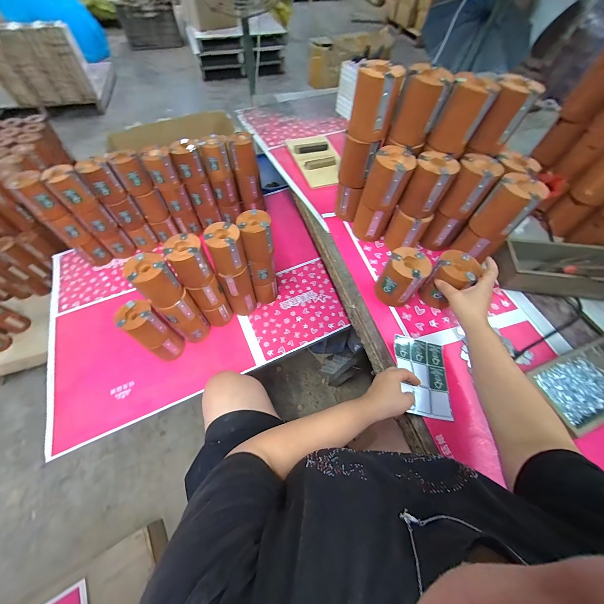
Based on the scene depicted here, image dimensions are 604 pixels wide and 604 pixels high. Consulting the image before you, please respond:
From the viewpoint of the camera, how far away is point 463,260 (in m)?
0.50

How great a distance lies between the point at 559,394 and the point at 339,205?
1.878ft

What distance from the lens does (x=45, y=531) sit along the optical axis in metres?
0.84

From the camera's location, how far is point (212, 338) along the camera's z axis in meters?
0.75

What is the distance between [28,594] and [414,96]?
1.63m

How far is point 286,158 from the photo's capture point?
798mm

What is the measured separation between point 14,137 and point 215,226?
1173 mm

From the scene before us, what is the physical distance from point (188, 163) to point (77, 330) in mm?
597

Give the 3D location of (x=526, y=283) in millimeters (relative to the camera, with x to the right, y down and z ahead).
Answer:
(550, -46, 621)

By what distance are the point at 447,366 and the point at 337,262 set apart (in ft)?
1.04

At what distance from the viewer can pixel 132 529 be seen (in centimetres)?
87.0

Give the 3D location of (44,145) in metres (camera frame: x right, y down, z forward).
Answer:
(-1.063, -0.647, 1.045)

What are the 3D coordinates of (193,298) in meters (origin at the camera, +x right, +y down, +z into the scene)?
(-0.270, -0.009, 0.630)

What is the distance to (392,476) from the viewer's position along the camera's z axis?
0.25 metres

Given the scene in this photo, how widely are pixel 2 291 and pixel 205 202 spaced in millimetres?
1112

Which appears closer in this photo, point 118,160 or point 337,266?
point 337,266

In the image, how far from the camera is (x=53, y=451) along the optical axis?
60.2 centimetres

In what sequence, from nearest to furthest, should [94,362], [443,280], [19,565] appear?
[443,280], [94,362], [19,565]

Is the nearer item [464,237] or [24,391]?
[464,237]

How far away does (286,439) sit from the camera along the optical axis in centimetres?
31.8

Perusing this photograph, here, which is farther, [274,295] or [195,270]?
[274,295]

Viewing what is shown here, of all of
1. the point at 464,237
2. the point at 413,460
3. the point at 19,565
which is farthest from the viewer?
the point at 19,565

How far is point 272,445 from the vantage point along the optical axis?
30.9 centimetres
